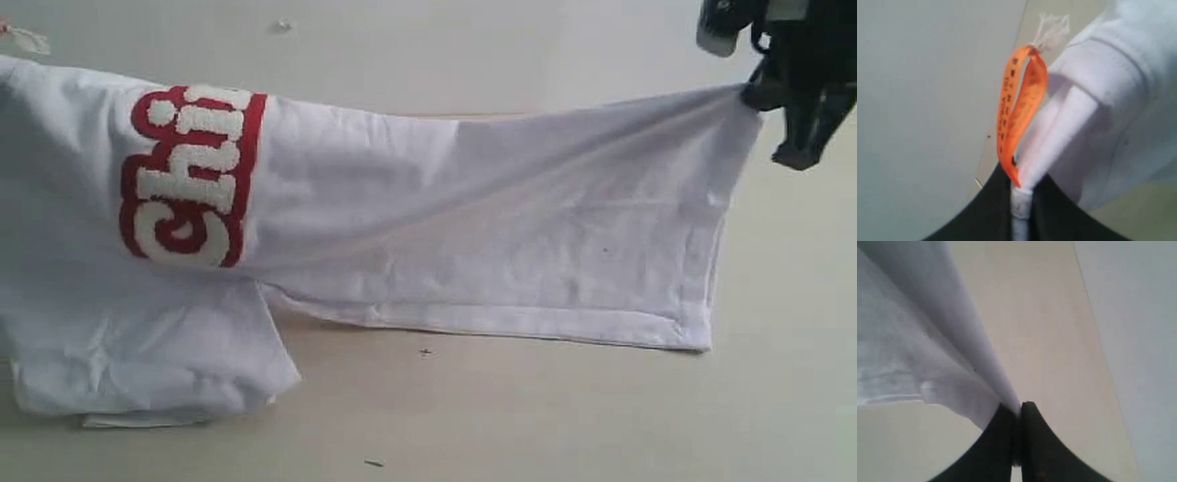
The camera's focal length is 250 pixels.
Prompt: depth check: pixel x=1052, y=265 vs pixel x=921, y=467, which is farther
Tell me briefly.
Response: Pixel x=1052, y=265 is deeper.

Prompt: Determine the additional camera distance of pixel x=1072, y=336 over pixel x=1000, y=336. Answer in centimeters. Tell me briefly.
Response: 7.7 centimeters behind.

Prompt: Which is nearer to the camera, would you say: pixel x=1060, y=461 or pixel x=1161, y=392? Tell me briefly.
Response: pixel x=1060, y=461

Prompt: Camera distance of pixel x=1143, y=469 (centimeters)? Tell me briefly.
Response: Close to 50.4 centimeters.

